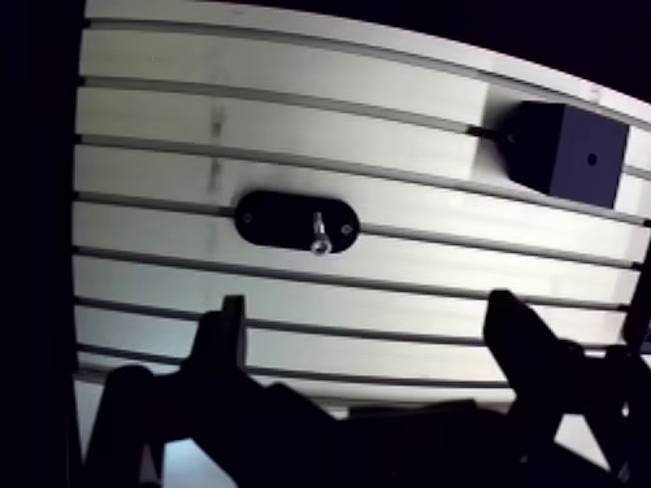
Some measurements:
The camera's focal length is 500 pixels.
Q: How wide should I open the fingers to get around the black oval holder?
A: Roughly 4.6 cm.
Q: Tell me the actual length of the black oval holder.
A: Roughly 10.7 cm.
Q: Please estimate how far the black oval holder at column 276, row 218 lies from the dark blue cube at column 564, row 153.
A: Roughly 24.0 cm.
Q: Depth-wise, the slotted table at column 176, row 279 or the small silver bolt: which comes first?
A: The small silver bolt.
